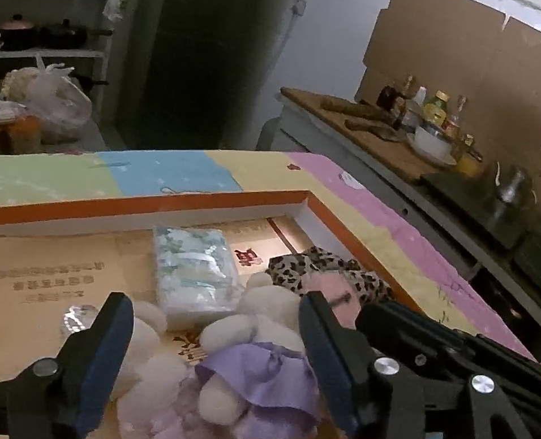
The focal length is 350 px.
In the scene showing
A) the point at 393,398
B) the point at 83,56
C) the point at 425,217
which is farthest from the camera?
the point at 83,56

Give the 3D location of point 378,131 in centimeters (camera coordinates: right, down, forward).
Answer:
(35.1, -27.4, 105.2)

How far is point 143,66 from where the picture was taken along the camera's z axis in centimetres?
159.7

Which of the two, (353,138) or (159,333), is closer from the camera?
(159,333)

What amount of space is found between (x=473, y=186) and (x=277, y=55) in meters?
1.38

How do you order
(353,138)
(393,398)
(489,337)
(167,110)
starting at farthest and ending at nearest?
(167,110) → (353,138) → (489,337) → (393,398)

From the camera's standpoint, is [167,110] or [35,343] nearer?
[35,343]

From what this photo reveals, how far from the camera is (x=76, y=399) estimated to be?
6.2 centimetres

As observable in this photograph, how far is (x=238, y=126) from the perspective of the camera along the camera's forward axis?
2.21m

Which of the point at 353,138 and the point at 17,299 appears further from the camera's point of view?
the point at 353,138

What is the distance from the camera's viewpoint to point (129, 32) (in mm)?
1717

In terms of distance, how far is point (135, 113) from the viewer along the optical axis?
1.73 meters

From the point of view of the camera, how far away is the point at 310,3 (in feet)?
5.30

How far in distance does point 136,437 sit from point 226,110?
2052 mm

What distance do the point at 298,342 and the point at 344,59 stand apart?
1.66m

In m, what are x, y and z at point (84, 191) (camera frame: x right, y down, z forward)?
(-0.165, -0.024, 0.278)

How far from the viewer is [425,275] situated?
0.35m

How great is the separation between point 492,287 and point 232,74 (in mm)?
1705

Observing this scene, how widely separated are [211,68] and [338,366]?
1.92 m

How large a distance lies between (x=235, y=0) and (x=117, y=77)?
85.4cm

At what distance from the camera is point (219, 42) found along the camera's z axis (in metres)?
1.68

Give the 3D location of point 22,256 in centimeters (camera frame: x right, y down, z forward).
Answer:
(-16.6, 2.7, 19.1)

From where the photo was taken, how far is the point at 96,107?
1683 mm
